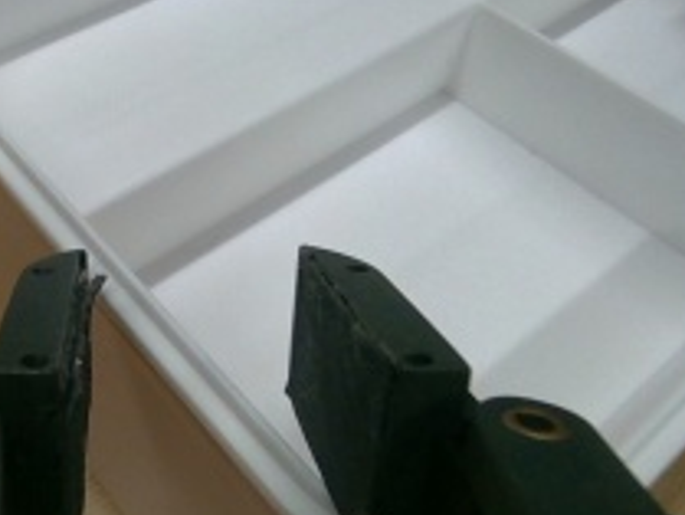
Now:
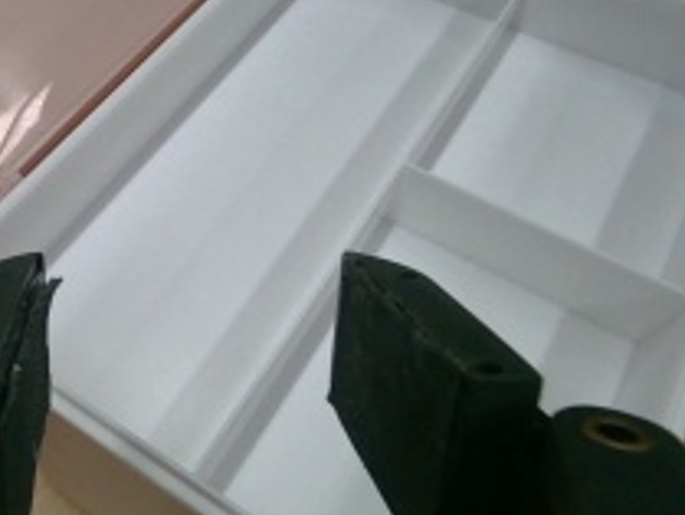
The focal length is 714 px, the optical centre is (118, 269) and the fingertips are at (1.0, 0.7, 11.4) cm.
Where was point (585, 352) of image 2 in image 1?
[655, 292]
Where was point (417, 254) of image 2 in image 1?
[470, 135]
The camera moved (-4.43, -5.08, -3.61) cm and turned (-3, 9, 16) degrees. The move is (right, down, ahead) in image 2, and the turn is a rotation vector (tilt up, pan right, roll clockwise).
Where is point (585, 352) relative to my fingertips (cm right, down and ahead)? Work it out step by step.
Match in image 1: (655, 292)
Lens distortion: small
Corrected for the turn = (655, 292) rotated by (3, -9, -16) degrees = (482, 134)
Parallax in y = 134 - 352 = -218 px
Pixels from centre = 134 - 269 = -135 px
Depth = (focal length * move down - pixels from centre * move ahead) / parallax = (714 * (-5.08) - (-135) * (-3.61)) / (-218) = (-3627.12 - 487.35) / (-218) = -4114.47 / (-218) = 18.9 cm
Right of the camera = (x - centre x) * depth / focal length = (585 - 118) * 18.9 / 714 = 12.4 cm
Down from the camera = (y - centre y) * depth / focal length = (352 - 269) * 18.9 / 714 = 2.2 cm
From the fingertips = (right, down, depth) - fingertips = (12.4, 2.2, 18.9) - (1.0, 0.7, 11.4) = (11.4, 1.5, 7.5) cm
Between the fingers? no
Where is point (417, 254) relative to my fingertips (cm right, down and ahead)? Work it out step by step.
Match in image 1: (470, 135)
Lens distortion: small
Corrected for the turn = (470, 135) rotated by (3, -9, -16) degrees = (293, 32)
Parallax in y = 32 - 254 = -222 px
Pixels from centre = 32 - 269 = -237 px
Depth = (focal length * move down - pixels from centre * move ahead) / parallax = (714 * (-5.08) - (-237) * (-3.61)) / (-222) = (-3627.12 - 855.57) / (-222) = -4482.69 / (-222) = 20.2 cm
Right of the camera = (x - centre x) * depth / focal length = (417 - 118) * 20.2 / 714 = 8.5 cm
Down from the camera = (y - centre y) * depth / focal length = (254 - 269) * 20.2 / 714 = -0.4 cm
From the fingertips = (right, down, depth) - fingertips = (8.5, -0.4, 20.2) - (1.0, 0.7, 11.4) = (7.5, -1.1, 8.8) cm
Between the fingers? no
